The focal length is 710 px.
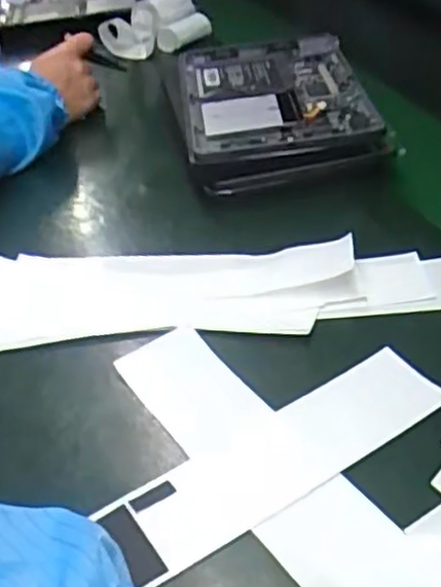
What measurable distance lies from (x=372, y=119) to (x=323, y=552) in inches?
15.98

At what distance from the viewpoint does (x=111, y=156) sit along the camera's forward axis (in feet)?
2.497

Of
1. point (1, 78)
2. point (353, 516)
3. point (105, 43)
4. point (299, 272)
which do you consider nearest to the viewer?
point (353, 516)

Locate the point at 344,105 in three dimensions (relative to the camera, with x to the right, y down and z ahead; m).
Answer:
(0.115, -0.173, 0.666)

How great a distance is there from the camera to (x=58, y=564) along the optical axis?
210 mm

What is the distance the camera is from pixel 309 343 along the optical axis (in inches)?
18.42

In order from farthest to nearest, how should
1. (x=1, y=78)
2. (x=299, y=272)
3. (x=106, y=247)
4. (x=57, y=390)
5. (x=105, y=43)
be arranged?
1. (x=105, y=43)
2. (x=1, y=78)
3. (x=106, y=247)
4. (x=299, y=272)
5. (x=57, y=390)

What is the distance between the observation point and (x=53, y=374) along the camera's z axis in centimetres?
46.9

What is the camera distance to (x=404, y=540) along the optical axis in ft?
1.108

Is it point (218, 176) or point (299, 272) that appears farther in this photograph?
point (218, 176)

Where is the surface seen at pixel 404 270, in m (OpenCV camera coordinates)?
(0.136, -0.017, 0.524)

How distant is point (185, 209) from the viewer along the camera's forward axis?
0.657 meters

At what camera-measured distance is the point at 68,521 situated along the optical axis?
0.232 m

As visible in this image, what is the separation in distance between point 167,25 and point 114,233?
52.1 centimetres

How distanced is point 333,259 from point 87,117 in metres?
0.417

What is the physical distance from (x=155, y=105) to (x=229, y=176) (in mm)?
384

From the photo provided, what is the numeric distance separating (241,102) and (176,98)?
0.078 metres

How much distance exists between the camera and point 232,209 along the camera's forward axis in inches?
25.56

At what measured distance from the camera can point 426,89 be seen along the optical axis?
0.875 metres

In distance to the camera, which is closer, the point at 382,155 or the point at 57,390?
the point at 57,390

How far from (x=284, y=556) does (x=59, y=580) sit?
168 millimetres

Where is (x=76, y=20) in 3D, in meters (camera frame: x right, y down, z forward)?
(-0.213, -0.404, 1.091)

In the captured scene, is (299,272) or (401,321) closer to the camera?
(401,321)
